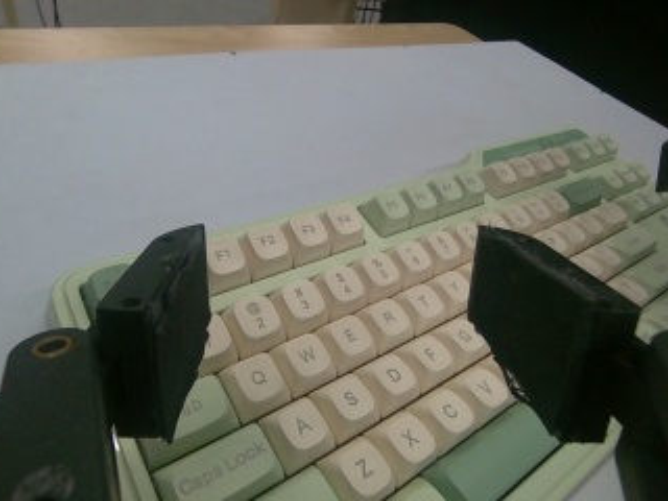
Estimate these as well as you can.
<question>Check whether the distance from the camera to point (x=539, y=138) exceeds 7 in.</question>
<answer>yes</answer>
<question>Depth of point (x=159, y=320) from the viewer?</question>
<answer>70 mm</answer>
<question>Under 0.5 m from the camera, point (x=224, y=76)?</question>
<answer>yes</answer>
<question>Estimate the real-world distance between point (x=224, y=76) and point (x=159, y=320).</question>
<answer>305 mm</answer>
